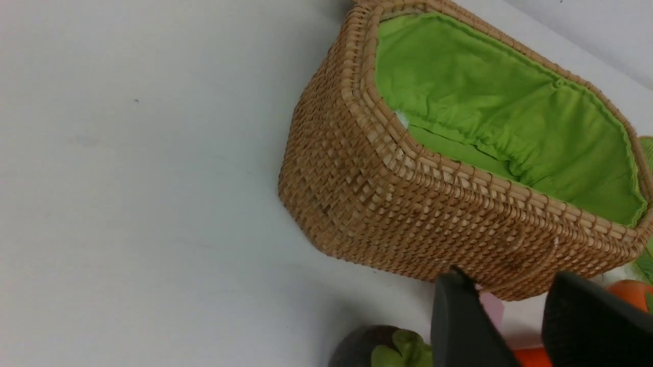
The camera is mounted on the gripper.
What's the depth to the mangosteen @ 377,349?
0.276 metres or so.
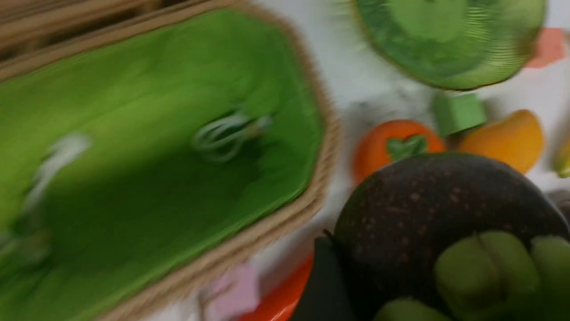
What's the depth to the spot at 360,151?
0.385 metres or so.
